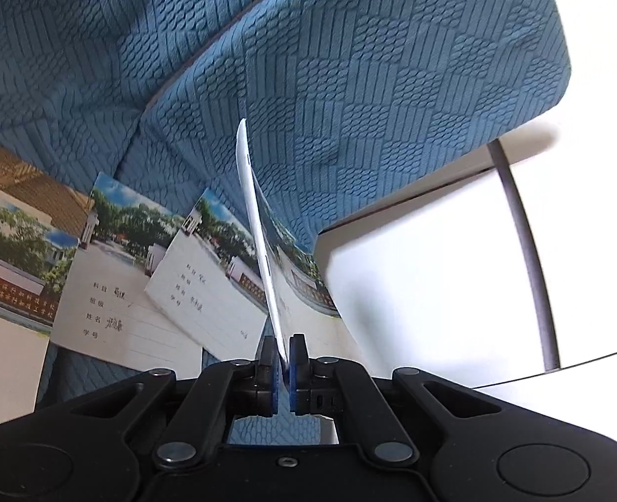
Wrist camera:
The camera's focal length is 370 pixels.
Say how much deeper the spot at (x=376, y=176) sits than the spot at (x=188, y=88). 16.8 cm
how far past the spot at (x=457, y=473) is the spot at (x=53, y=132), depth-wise 26.4 cm
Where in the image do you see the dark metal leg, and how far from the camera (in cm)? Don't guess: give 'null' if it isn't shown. (x=532, y=260), 50.1 cm
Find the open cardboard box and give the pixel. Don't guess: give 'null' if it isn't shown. null
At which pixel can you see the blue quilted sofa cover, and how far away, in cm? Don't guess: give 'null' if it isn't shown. (x=338, y=66), 39.4 cm
